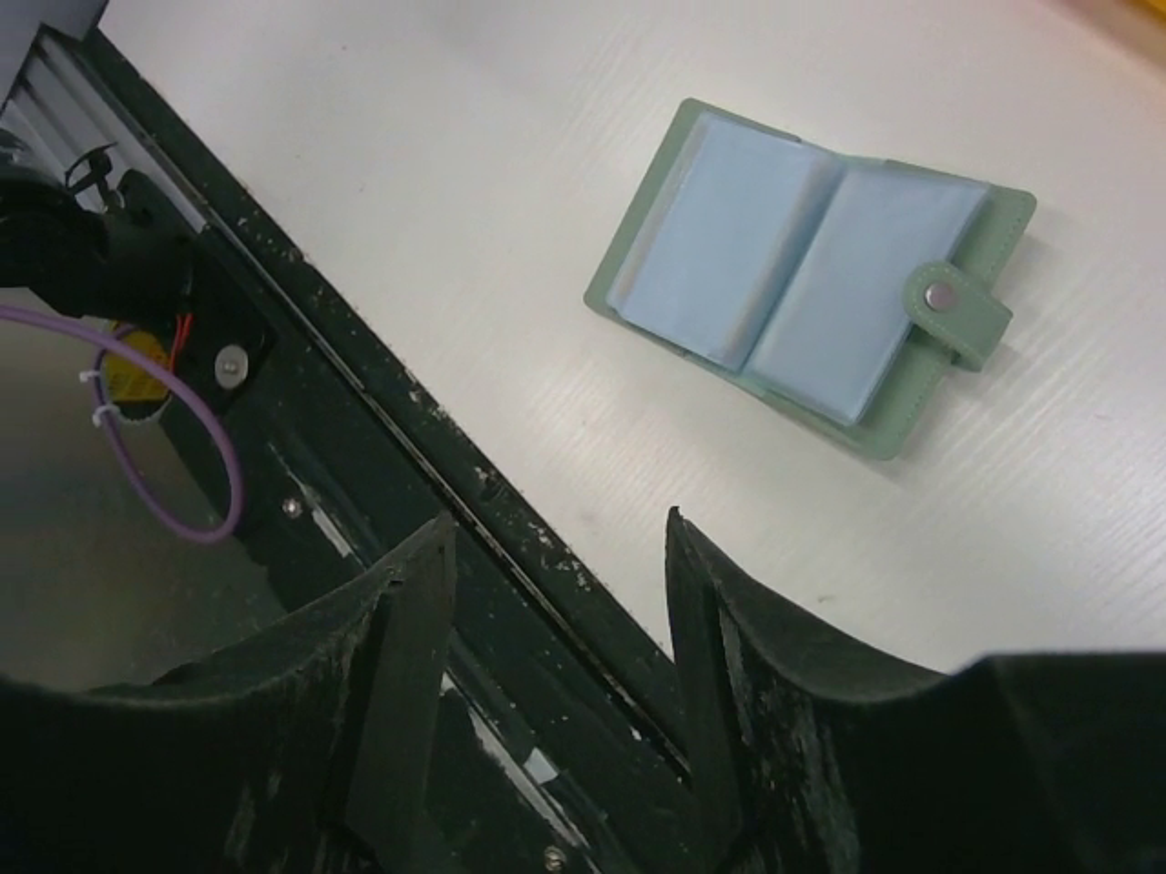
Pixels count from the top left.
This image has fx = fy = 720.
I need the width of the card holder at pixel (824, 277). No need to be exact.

It measures about 10 cm.

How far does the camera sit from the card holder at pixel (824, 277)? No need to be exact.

Estimated at 28 cm.

